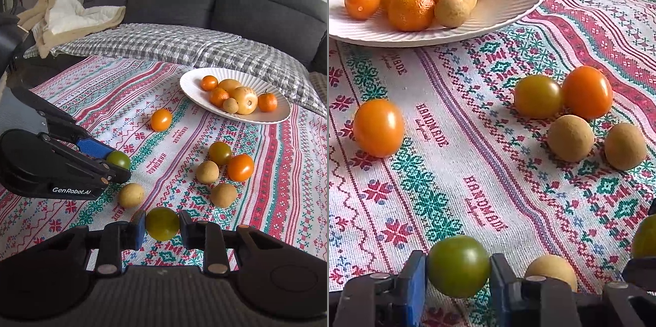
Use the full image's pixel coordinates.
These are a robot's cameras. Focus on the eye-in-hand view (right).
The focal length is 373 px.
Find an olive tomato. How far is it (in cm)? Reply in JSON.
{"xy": [538, 96], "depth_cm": 22.6}
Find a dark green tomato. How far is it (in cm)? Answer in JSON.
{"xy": [459, 266], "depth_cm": 14.7}
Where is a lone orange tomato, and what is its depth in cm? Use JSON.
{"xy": [378, 127], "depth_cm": 21.1}
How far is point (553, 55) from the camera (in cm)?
27.3
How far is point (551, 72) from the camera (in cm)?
26.9
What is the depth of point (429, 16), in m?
0.271
